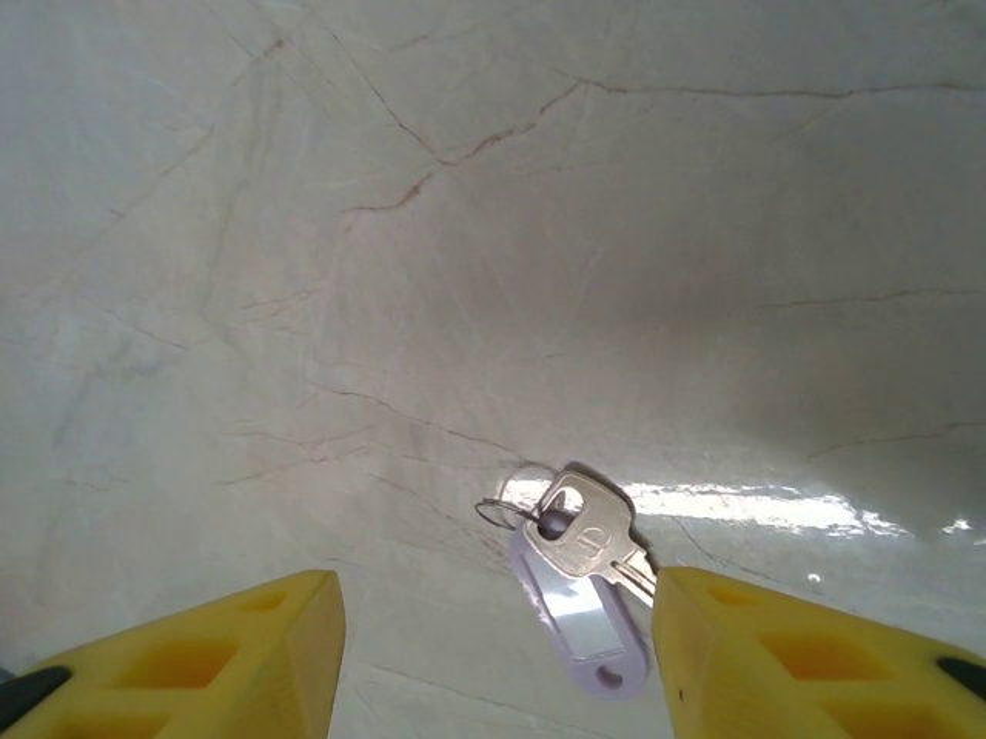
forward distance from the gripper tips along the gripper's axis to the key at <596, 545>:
3.9 cm.
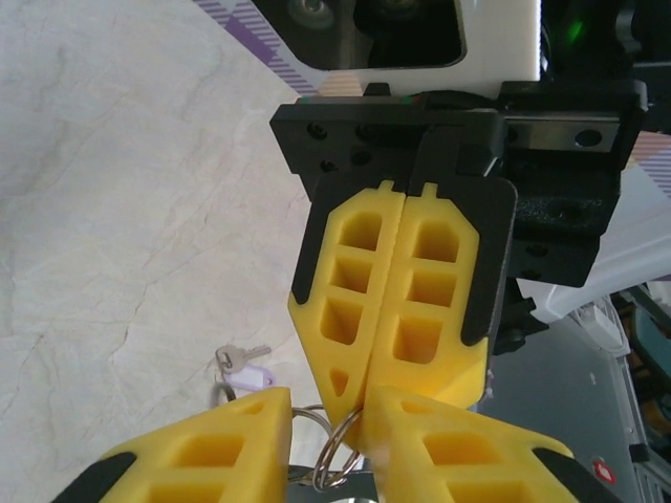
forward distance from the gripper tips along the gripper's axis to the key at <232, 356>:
21.2 cm.
